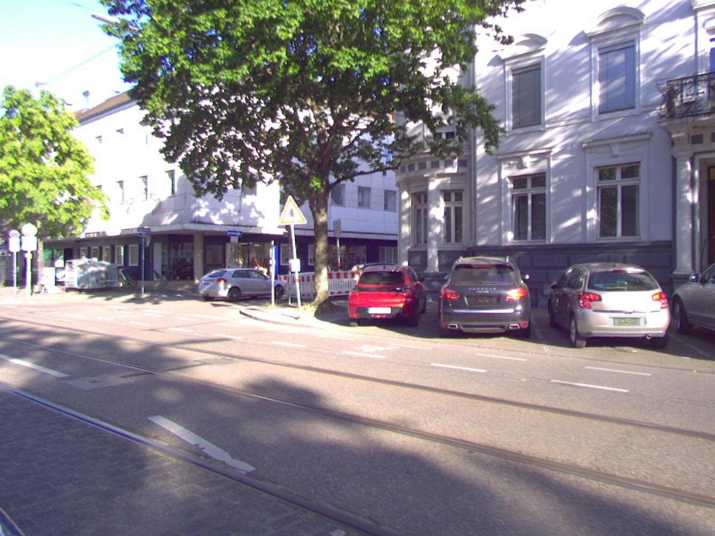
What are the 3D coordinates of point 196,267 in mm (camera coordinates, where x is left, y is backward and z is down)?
(8537, -29605, -29)

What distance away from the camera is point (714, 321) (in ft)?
29.9

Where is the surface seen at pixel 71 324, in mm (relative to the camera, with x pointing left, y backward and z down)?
(8418, -16810, 1612)

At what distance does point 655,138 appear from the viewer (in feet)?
45.8

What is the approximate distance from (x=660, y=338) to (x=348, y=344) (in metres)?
6.31

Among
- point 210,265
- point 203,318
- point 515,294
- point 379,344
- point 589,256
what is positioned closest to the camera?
point 515,294

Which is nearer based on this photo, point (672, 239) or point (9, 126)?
point (672, 239)

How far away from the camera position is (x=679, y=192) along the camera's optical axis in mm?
13229

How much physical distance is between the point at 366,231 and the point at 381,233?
1537 millimetres

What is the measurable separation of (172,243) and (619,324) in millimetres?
27438

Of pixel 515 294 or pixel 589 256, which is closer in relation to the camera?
pixel 515 294

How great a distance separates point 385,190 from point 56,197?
1989 centimetres

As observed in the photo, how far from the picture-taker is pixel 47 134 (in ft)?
94.5

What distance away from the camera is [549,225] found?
16053 millimetres

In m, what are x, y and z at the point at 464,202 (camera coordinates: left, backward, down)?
(-3.95, -19.14, -2.32)

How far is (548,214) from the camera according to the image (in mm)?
16090

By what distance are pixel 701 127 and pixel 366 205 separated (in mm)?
26409

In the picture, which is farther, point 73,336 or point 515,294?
point 73,336

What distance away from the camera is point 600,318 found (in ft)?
29.6

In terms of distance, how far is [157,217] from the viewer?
32142 millimetres

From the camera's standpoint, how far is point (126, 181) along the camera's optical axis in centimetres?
3494

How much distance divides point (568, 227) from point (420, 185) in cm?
612

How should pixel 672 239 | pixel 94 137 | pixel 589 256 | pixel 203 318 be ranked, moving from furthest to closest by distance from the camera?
pixel 94 137 > pixel 203 318 > pixel 589 256 > pixel 672 239
